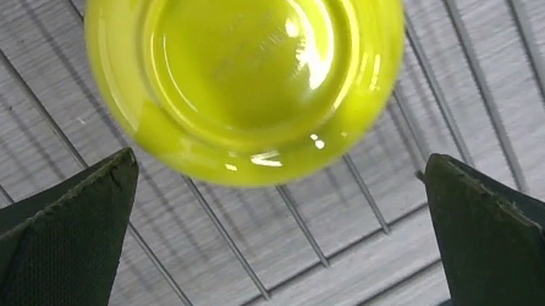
How far forward must the end effector still travel before its fingertips draw even with the yellow bowl located at 245,26 (millimeters)? A rough figure will do. Say it as you would aloud.
Answer: Fourteen millimetres.
How far do I need to slide sideways to line up with the yellow bowl located at 245,26 (millimeters)? A rough figure will do. Say it as you would aloud.
Answer: Left ten millimetres.
